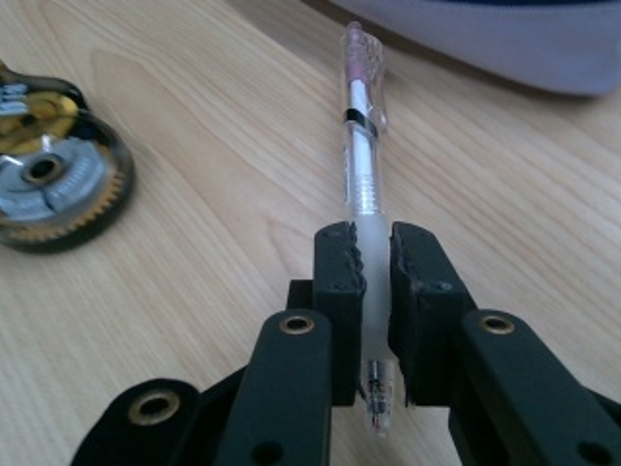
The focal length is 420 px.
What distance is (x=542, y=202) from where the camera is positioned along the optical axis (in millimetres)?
135

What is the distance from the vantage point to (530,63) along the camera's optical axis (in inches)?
5.68

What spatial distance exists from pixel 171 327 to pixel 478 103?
0.450ft

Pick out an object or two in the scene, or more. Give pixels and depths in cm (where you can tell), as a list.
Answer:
- clear plastic pen [363,164]
- pencil case [530,43]: 13.9 cm

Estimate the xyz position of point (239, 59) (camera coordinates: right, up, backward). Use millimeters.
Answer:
(-31, 76, -186)

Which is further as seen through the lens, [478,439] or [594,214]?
[594,214]

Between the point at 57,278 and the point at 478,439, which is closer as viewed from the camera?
the point at 478,439

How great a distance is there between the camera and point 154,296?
12.7 centimetres

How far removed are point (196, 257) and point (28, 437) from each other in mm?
61

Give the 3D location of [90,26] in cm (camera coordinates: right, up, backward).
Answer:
(-10.4, 9.8, -20.6)

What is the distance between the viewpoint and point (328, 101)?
16.8 centimetres

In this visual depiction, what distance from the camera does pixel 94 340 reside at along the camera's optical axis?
0.121 m

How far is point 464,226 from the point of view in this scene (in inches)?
5.22

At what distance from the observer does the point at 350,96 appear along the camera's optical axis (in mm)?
145

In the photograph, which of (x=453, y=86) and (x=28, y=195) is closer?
(x=28, y=195)

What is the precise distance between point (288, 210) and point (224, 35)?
105 mm

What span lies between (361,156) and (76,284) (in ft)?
0.307

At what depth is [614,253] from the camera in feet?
0.405
